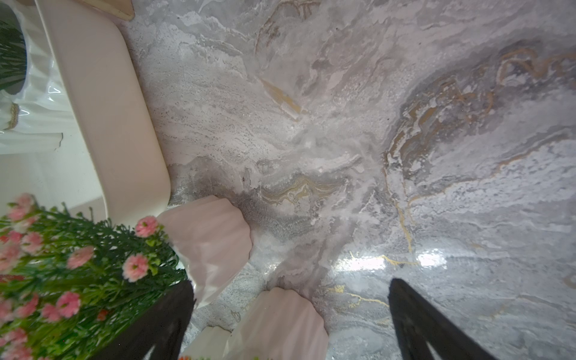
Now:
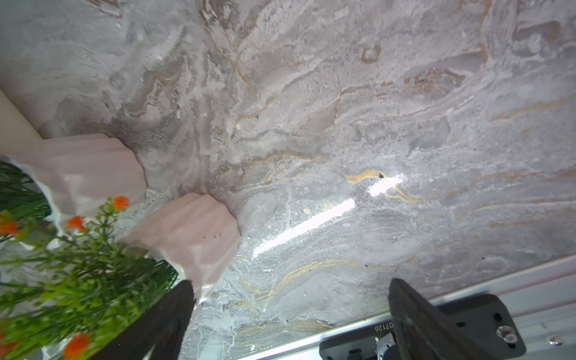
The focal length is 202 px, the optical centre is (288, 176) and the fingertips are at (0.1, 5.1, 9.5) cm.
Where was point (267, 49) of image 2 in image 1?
[446, 217]
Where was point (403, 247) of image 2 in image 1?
out of view
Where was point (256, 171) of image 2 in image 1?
[374, 309]
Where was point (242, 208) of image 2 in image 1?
[339, 330]
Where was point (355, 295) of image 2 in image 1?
out of view
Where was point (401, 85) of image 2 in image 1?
out of view
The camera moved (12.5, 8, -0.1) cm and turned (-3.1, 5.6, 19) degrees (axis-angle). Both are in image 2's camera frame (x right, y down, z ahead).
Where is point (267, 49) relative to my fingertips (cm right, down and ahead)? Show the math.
In image 1: (446, 217)
Lens distortion: small
Without the rotation = (446, 217) rotated by (3.1, -5.6, -19) degrees = (419, 157)
Disparity in x = 419 − 267 = 152 px
Pixels from centre = 419 − 288 = 131 px
Depth = (focal length × move right − pixels from centre × move ahead) ÷ disparity = (202 × 12.5 − 131 × (-0.1)) ÷ 152 = (2525 − (-13.1)) ÷ 152 = 2538.1 ÷ 152 = 16.7 cm
Right of the camera ≈ -1.7 cm
Down from the camera ≈ -9.8 cm
Offset = (right, down, depth) − fingertips = (-1.7, -9.8, 16.7) − (0.1, 5.1, 9.5) = (-1.8, -14.9, 7.2) cm
Would closing now pinch that exact spot? no
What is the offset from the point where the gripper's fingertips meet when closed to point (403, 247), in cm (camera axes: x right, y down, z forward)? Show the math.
In image 1: out of view, so can't triangulate
Depth by eye ≈ 19.8 cm
Right of the camera ≈ 11.2 cm
Down from the camera ≈ 6.5 cm
Offset = (right, down, depth) − fingertips = (11.2, 6.5, 19.8) − (0.1, 5.1, 9.5) = (11.1, 1.4, 10.3) cm
Would closing now pinch that exact spot? no
